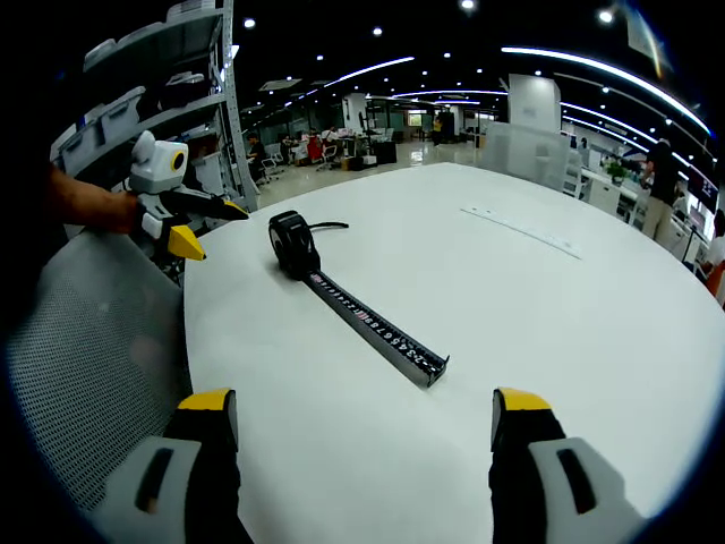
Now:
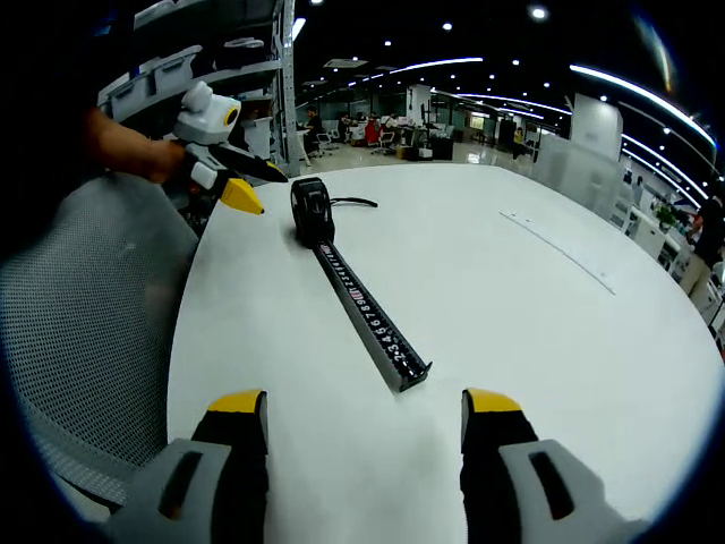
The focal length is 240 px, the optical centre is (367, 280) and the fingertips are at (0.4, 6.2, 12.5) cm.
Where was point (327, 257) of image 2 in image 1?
[322, 286]
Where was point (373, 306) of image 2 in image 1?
[380, 322]
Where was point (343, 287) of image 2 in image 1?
[347, 310]
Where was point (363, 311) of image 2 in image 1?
[373, 328]
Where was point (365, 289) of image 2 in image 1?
[368, 308]
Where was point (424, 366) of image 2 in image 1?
[442, 361]
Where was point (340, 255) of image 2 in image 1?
[332, 281]
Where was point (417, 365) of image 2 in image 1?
[436, 361]
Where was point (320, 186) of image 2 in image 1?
[298, 219]
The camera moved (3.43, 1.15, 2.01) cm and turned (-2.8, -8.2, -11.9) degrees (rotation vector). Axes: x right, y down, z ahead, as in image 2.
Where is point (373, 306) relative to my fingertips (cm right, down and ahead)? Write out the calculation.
Match in image 1: (380, 322)
Lens distortion: small
With the camera's turn undone = (380, 322) rotated by (2.8, 8.2, 11.9) degrees = (407, 316)
Parallax in x = 407 - 373 = 34 px
Pixels from centre = 407 - 367 = 40 px
Depth = (focal length * move right - pixels from centre * move ahead) / parallax = (240 * 3.43 - 40 * 2.01) / 34 = (823.2 - 80.4) / 34 = 742.8 / 34 = 21.8 cm
Right of the camera = (x - centre x) * depth / focal length = (373 - 367) * 21.8 / 240 = 0.5 cm
Down from the camera = (y - centre y) * depth / focal length = (306 - 280) * 21.8 / 240 = 2.4 cm
From the fingertips = (right, down, depth) - fingertips = (0.5, 2.4, 21.8) - (0.4, 6.2, 12.5) = (0.1, -3.8, 9.3) cm
Between the fingers? no
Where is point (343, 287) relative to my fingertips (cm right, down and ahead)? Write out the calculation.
Match in image 1: (347, 310)
Lens distortion: small
With the camera's turn undone = (347, 310) rotated by (2.8, 8.2, 11.9) degrees = (377, 297)
Parallax in x = 377 - 343 = 34 px
Pixels from centre = 377 - 367 = 10 px
Depth = (focal length * move right - pixels from centre * move ahead) / parallax = (240 * 3.43 - 10 * 2.01) / 34 = (823.2 - 20.1) / 34 = 803.1 / 34 = 23.6 cm
Right of the camera = (x - centre x) * depth / focal length = (343 - 367) * 23.6 / 240 = -2.4 cm
Down from the camera = (y - centre y) * depth / focal length = (287 - 280) * 23.6 / 240 = 0.7 cm
From the fingertips = (right, down, depth) - fingertips = (-2.4, 0.7, 23.6) - (0.4, 6.2, 12.5) = (-2.8, -5.5, 11.1) cm
Between the fingers? no
